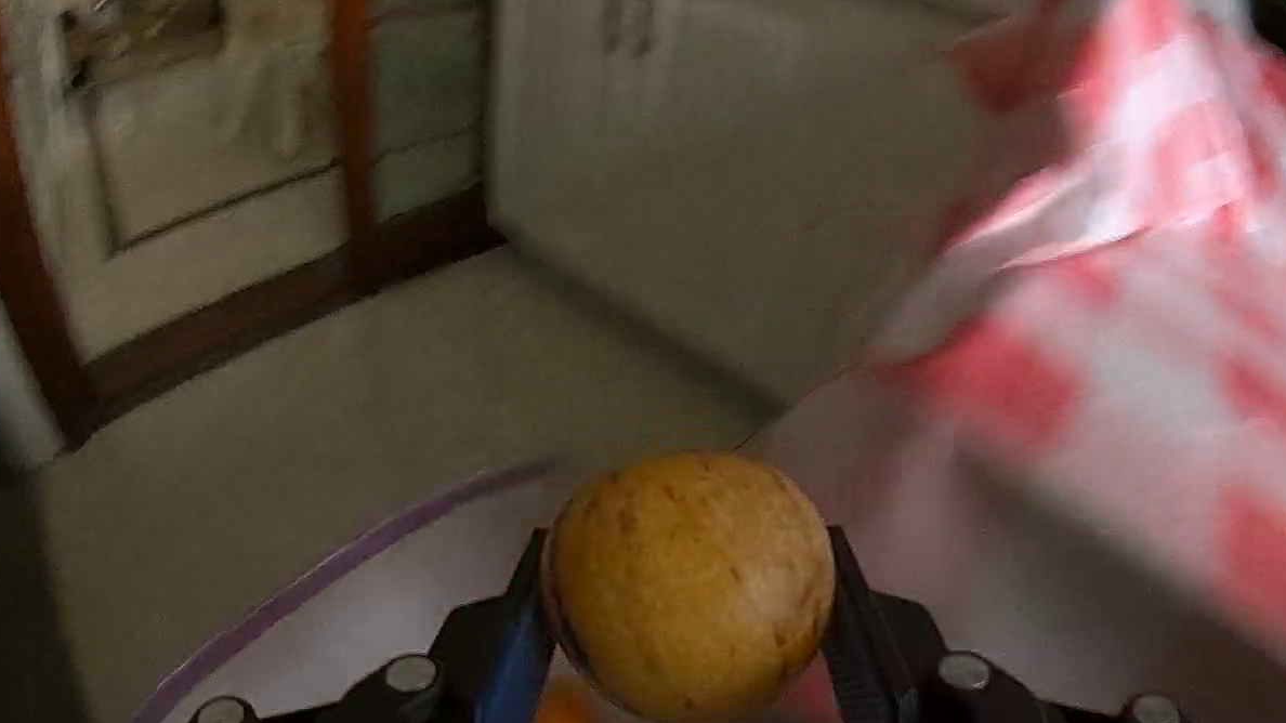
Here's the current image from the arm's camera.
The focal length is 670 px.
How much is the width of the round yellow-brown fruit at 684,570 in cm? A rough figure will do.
About 4 cm.
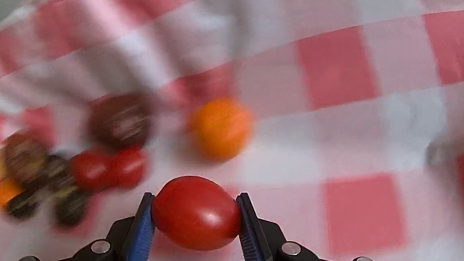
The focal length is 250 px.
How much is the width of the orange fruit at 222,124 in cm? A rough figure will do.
About 5 cm.
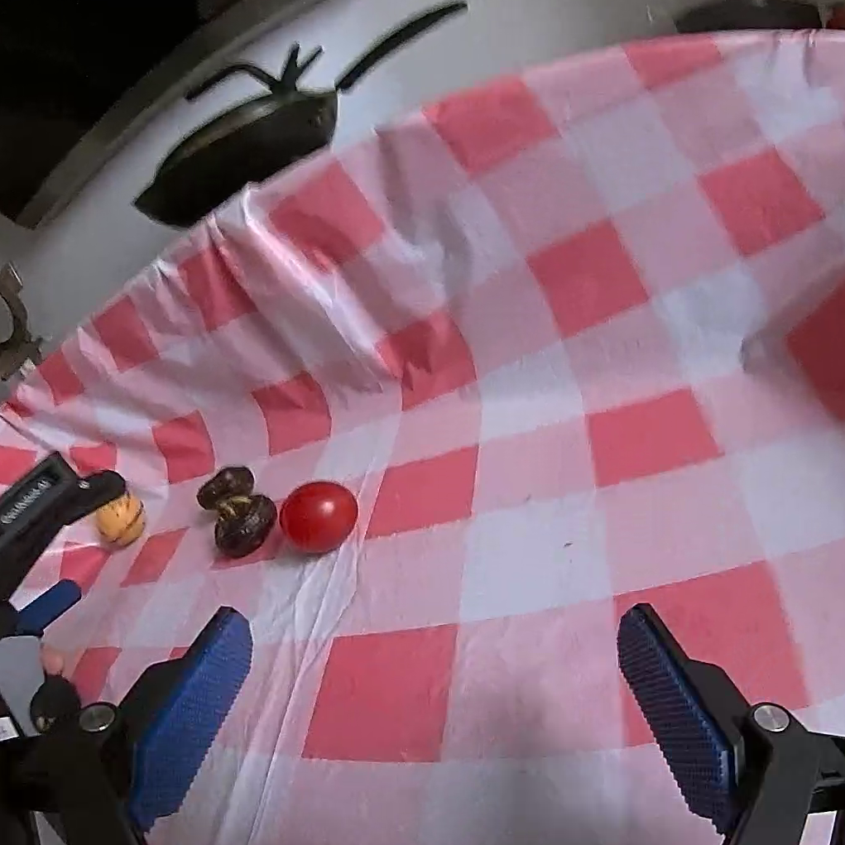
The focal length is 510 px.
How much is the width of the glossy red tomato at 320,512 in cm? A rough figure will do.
About 3 cm.
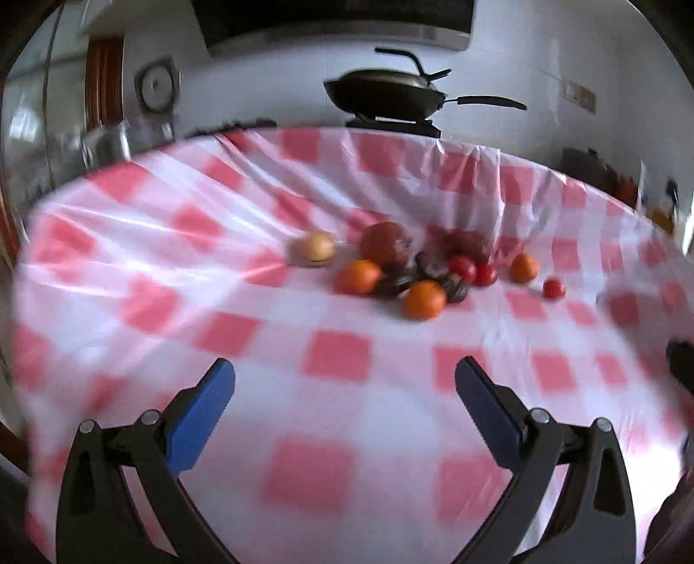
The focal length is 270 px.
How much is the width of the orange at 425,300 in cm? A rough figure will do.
About 4 cm.
